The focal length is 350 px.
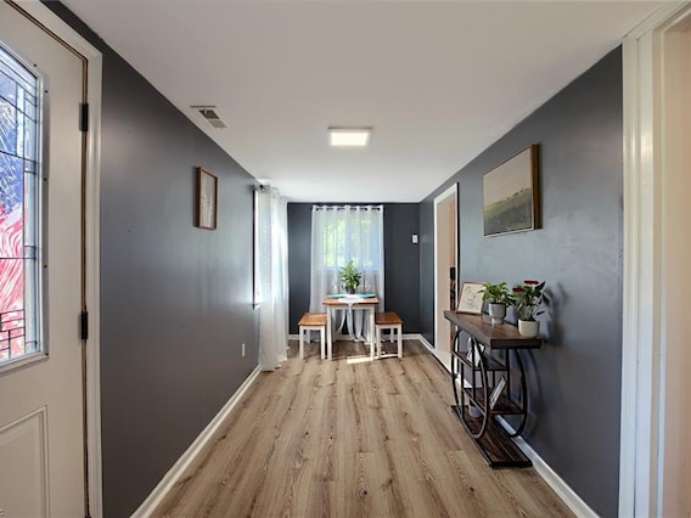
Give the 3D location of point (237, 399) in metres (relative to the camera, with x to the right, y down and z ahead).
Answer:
(-0.99, 1.29, 3.20)

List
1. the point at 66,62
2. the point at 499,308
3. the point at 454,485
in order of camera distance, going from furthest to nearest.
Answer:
the point at 499,308
the point at 454,485
the point at 66,62

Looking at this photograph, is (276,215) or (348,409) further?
(276,215)

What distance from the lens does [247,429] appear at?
2.68 m

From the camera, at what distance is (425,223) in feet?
17.4

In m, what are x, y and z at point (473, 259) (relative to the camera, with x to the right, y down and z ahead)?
(1.20, 0.01, 3.20)

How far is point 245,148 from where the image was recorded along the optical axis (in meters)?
2.87

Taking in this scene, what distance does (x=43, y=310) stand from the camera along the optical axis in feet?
3.94

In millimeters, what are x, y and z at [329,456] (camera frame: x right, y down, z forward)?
(-107, 1316, 2303)

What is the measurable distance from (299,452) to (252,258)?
6.87 feet

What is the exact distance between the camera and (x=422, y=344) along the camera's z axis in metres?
5.27

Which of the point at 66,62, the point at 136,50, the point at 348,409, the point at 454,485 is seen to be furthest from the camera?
the point at 348,409

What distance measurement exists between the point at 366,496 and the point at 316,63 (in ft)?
7.39

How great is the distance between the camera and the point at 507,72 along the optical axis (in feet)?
5.50

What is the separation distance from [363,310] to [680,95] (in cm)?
463

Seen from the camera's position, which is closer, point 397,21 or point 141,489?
point 397,21

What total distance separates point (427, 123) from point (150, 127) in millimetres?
1655

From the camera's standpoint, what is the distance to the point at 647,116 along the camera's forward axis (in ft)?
4.31

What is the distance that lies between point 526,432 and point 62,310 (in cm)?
263

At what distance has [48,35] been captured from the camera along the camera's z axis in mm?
1208

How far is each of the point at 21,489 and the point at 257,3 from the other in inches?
70.2

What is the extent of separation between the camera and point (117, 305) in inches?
61.0

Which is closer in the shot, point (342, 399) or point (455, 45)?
point (455, 45)
